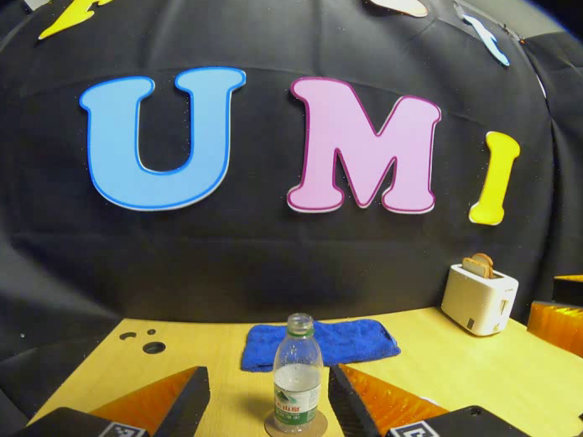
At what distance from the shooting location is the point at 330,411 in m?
0.324

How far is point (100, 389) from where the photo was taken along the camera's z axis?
30.0cm

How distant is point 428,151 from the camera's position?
1.777ft

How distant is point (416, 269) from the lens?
0.619 m

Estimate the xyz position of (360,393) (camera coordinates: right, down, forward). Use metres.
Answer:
(0.038, 0.099, 0.106)

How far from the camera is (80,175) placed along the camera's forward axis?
1.383 feet

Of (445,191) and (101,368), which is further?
(445,191)

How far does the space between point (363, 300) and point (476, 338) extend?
0.346m

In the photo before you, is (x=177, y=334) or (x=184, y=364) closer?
(x=184, y=364)

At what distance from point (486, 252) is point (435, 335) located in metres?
0.331

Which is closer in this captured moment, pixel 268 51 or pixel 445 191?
pixel 268 51

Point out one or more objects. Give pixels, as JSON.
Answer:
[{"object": "water bottle", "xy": [298, 383]}]

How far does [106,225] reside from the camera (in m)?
0.456

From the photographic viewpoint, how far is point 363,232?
56.8cm

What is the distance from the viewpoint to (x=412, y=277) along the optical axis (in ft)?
2.046

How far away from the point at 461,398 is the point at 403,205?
0.472m

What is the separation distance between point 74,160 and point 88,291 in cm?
34.8

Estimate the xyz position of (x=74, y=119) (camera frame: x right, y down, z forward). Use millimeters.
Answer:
(-445, -261, 395)
